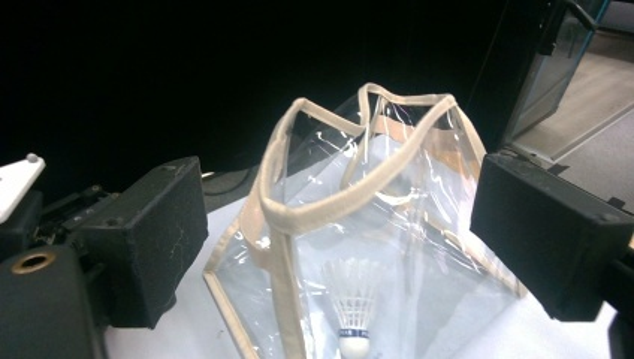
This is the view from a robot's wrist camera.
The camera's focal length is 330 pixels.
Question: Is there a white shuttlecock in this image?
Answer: yes

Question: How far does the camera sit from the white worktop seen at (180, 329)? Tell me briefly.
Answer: It's roughly 301 mm from the lens.

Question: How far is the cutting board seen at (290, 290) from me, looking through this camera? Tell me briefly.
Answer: I don't see any cutting board in this image.

